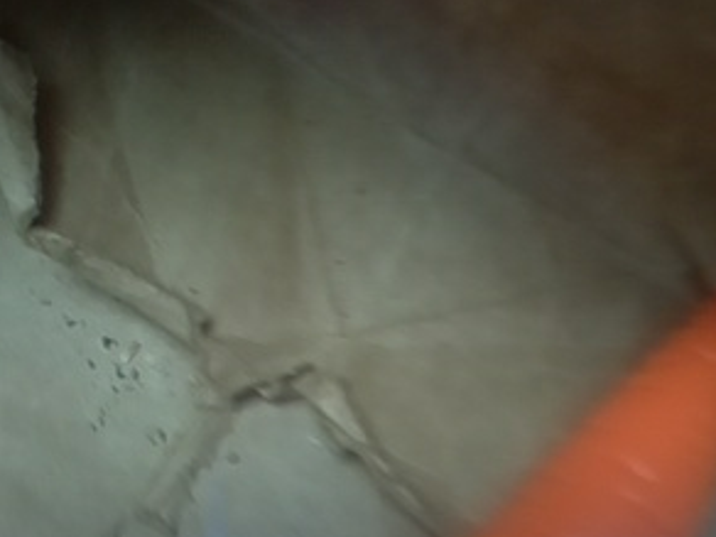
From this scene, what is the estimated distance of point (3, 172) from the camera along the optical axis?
0.107m

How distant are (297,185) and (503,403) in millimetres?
49

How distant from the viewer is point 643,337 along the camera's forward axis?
0.451ft

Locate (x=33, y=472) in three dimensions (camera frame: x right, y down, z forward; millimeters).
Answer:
(-48, 30, 116)

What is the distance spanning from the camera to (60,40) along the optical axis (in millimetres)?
124

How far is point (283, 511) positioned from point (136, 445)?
0.081 ft

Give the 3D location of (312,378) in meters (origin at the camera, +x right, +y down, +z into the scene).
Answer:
(-0.007, 0.017, 0.126)

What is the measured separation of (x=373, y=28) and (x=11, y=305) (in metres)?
0.073

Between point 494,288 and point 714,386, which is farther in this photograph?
point 494,288

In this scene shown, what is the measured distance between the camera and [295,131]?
136 mm

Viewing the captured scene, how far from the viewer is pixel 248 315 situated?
125 millimetres

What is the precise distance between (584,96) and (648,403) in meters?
0.051

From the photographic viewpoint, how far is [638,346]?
13.7cm

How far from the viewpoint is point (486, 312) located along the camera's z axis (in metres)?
0.135

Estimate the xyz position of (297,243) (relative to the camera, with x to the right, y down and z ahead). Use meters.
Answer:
(-0.010, -0.004, 0.131)

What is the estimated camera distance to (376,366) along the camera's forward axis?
0.129 m

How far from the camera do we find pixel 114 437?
12.0cm

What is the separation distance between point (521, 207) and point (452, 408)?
3.7cm

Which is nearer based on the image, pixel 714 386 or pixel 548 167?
pixel 714 386

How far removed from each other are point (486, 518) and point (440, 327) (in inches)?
1.23
